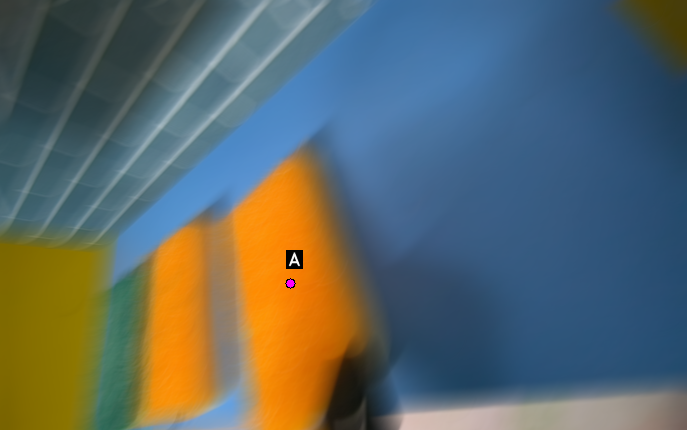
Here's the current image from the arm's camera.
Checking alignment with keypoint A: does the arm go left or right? left
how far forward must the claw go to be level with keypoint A 0.027 m
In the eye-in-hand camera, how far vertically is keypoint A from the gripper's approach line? 0.014 m up
